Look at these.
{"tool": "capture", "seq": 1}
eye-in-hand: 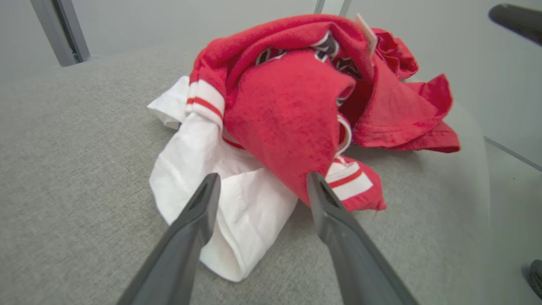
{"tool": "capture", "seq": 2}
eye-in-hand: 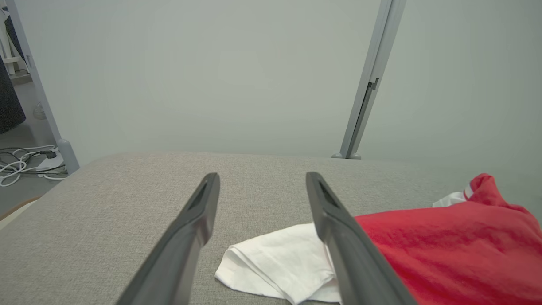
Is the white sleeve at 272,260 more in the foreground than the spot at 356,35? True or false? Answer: True.
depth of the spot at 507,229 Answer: Approx. 20.9 centimeters.
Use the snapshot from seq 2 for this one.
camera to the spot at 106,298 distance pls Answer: Approx. 18.4 centimeters.
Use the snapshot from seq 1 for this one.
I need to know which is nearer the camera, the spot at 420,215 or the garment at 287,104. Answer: The garment at 287,104.
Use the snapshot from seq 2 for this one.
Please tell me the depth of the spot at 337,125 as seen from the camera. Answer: Approx. 74.9 centimeters.
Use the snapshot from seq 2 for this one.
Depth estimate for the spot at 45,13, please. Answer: Approx. 55.5 centimeters.
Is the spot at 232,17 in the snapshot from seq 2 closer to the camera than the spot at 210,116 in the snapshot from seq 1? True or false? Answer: False.
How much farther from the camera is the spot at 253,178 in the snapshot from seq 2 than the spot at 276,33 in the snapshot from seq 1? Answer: 24.8 centimeters.
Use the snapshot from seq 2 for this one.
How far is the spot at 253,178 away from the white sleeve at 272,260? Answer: Approx. 17.7 centimeters.
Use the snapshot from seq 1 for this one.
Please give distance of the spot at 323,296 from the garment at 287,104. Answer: Approx. 11.8 centimeters.
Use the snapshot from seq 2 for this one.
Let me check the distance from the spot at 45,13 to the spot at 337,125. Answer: Approx. 91.5 centimeters.
